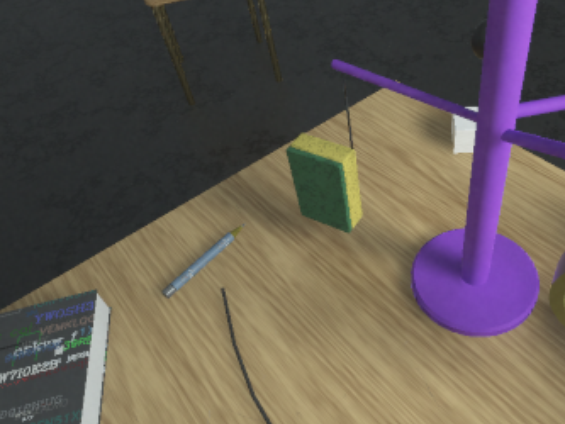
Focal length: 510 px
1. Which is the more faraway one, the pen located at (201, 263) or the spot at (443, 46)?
The spot at (443, 46)
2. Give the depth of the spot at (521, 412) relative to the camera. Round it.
40 cm
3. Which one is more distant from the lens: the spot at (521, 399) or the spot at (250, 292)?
The spot at (250, 292)
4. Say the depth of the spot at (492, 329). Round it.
44 cm
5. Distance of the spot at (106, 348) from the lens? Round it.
53 cm
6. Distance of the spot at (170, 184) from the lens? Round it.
190 cm
